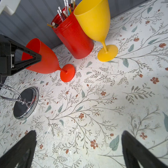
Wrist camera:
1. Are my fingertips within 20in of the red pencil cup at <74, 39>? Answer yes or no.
yes
